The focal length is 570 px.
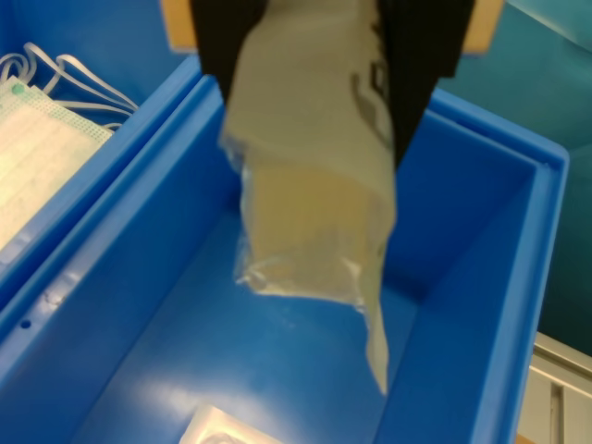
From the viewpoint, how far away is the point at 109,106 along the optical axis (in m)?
0.340

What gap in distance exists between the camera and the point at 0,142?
0.309 m

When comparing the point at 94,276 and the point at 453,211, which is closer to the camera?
the point at 94,276

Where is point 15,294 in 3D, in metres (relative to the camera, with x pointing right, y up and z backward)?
(-0.082, -0.022, -0.168)

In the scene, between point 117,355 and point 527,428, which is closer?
point 117,355

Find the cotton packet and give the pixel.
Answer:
(315, 214)

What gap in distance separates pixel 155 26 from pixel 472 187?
177 mm

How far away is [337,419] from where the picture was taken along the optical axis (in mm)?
286

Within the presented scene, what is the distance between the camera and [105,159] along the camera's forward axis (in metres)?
0.195

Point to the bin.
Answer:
(491, 278)

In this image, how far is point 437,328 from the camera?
0.273 meters

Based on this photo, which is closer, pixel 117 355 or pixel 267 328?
pixel 117 355

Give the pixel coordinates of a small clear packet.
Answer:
(228, 431)

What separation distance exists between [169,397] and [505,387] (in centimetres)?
15.5

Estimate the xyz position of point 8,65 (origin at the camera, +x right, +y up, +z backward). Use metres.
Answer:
(-0.167, 0.090, -0.333)

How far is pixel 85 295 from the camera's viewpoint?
18.2 centimetres

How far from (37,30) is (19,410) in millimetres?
228

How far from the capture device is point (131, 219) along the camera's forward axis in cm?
19.0

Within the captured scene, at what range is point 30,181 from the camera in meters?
0.301

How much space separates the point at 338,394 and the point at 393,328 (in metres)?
0.051
